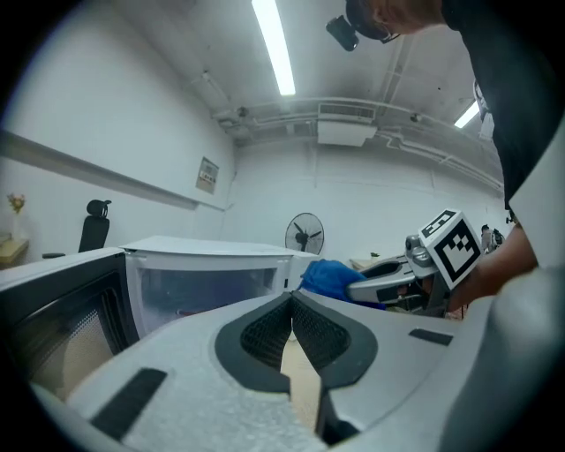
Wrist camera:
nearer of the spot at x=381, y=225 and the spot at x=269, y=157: spot at x=381, y=225
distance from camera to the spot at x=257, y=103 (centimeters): 165
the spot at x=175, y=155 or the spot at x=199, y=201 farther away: spot at x=199, y=201
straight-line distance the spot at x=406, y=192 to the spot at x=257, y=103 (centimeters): 307
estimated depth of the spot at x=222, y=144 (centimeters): 226
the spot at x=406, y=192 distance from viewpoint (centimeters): 203
